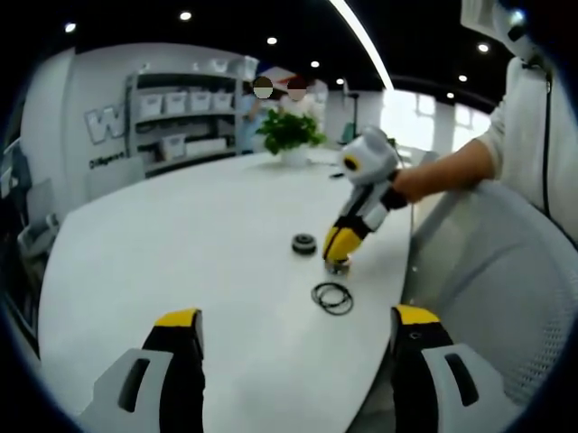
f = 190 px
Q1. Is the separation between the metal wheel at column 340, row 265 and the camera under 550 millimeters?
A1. Yes

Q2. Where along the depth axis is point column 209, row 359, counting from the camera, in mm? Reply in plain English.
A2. I'd estimate 143 millimeters.

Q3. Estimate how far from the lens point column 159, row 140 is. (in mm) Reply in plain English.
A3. Estimated at 1797 millimeters.

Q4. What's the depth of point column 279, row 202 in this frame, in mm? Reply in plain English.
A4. That's 521 millimeters.

